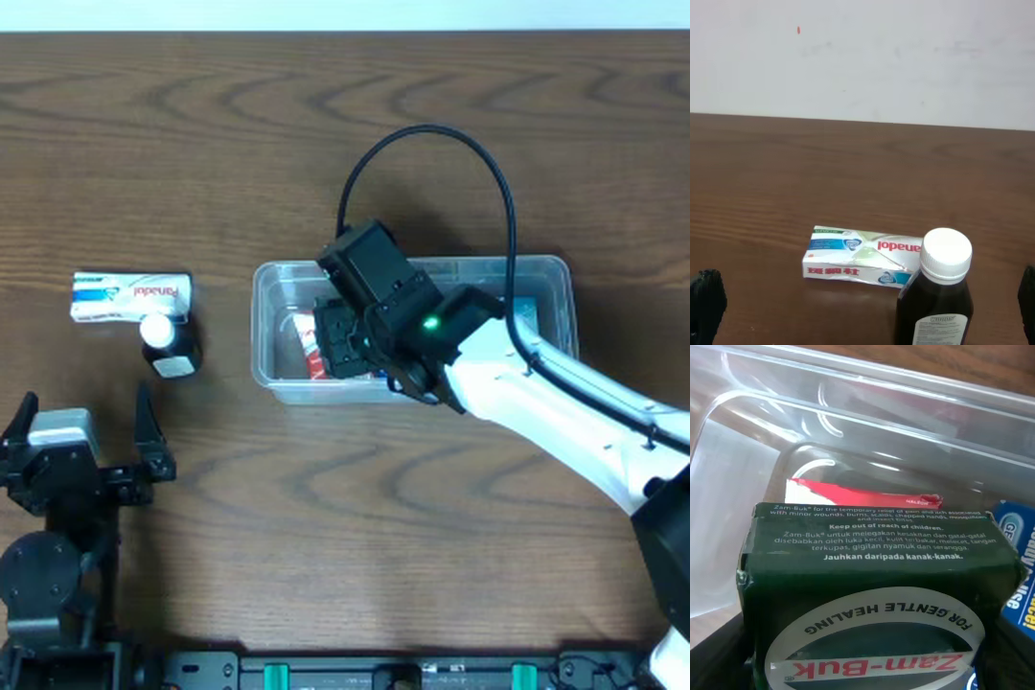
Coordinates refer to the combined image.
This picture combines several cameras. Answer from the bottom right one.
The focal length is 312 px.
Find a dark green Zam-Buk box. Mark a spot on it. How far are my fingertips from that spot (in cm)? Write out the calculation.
Where the fingertips would meet: pixel (870, 630), depth ≈ 9.5 cm
Dark green Zam-Buk box: pixel (879, 561), depth ≈ 6.9 cm
Forward = object depth − fingertip depth = 6.9 − 9.5 = -2.6 cm
Right of the fingertips ≈ 0.2 cm
Down from the fingertips ≈ -2.5 cm
Distance = √(forward² + right² + down²) = √((-2.6)² + 0.2² + (-2.5)²) = 3.6 cm
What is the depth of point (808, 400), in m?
0.18
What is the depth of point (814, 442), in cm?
17.9
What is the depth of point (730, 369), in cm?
19.1
